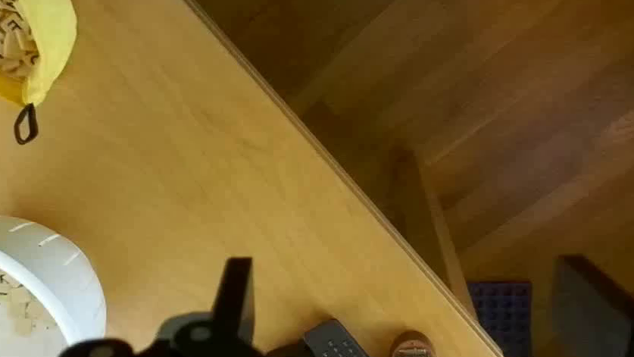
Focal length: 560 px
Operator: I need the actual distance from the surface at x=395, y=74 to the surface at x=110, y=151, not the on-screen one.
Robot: ~105.5 centimeters.
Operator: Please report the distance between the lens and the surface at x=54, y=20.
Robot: ~49.2 centimeters.
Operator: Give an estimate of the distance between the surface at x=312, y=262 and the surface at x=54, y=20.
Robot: ~33.6 centimeters.
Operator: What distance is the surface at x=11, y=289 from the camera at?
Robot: ~61.9 centimeters.
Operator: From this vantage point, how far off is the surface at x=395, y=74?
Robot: ~150.3 centimeters.
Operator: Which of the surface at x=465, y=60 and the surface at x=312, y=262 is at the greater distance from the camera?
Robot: The surface at x=465, y=60.
